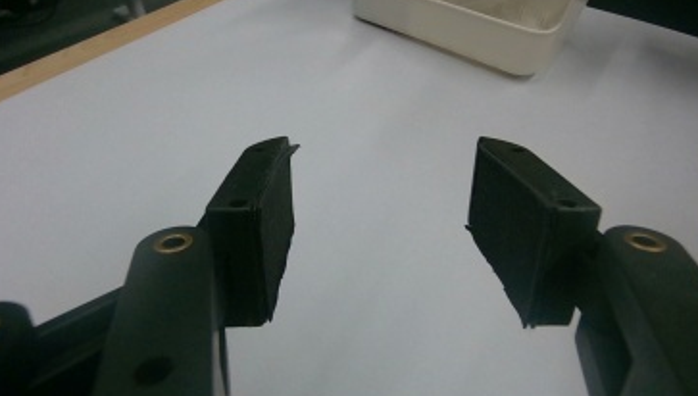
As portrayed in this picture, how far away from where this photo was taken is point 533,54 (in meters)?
0.371

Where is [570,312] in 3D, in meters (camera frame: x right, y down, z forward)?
(0.045, 0.024, 0.085)

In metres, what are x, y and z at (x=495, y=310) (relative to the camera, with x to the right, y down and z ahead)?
(0.083, 0.064, 0.235)

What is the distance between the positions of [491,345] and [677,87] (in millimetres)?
361

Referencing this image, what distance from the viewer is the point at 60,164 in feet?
0.968

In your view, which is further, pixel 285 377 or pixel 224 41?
pixel 224 41

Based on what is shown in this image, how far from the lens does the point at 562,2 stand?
437 mm

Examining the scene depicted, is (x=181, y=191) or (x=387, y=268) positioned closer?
(x=387, y=268)

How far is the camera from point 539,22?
46.0 centimetres

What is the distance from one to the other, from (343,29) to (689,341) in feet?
1.445

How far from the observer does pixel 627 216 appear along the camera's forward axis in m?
0.288

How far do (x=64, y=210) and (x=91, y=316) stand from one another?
0.243 meters

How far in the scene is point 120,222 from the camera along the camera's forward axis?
0.263m

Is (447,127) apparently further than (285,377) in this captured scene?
Yes

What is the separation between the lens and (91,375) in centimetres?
6.7

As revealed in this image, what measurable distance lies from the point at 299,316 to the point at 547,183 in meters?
0.172

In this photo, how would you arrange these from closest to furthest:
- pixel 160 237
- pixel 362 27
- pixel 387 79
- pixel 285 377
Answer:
1. pixel 160 237
2. pixel 285 377
3. pixel 387 79
4. pixel 362 27

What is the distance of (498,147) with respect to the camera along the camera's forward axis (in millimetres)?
101

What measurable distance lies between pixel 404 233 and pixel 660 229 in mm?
179

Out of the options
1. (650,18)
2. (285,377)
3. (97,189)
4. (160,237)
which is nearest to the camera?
(160,237)

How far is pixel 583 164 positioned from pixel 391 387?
233 millimetres

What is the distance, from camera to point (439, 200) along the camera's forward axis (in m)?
0.288

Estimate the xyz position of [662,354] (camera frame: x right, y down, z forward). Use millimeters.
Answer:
(39, 20, 52)
